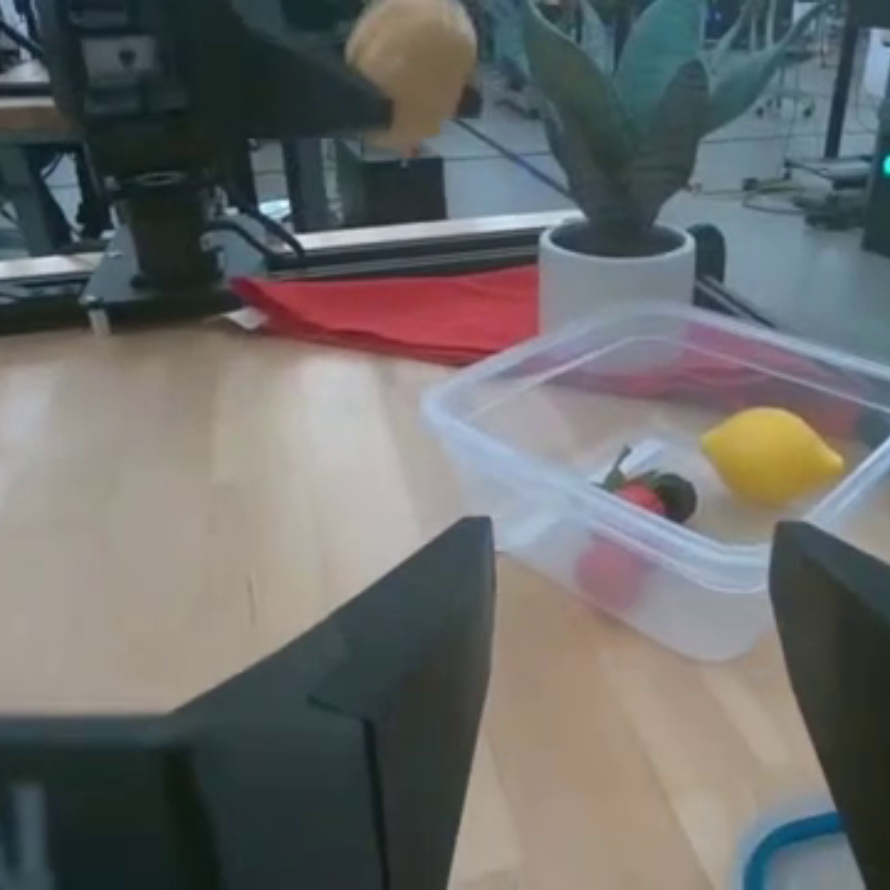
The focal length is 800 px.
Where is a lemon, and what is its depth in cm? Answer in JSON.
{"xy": [775, 461], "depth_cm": 36.4}
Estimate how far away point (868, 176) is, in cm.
355.0
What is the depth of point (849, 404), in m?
0.368
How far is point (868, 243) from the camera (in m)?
3.398
